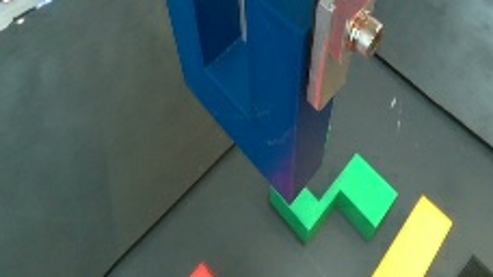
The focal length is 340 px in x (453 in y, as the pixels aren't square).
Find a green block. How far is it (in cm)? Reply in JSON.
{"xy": [360, 193], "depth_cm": 38.8}
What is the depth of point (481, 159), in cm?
44.9
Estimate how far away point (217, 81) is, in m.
0.211
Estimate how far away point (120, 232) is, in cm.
36.9
